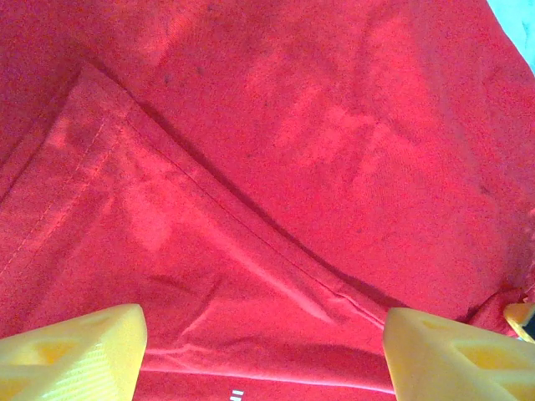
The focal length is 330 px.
How should the jaws travel relative to themselves to get to the red cloth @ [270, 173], in centimetres? right by 0.3; up by 0.7; forward by 10.3
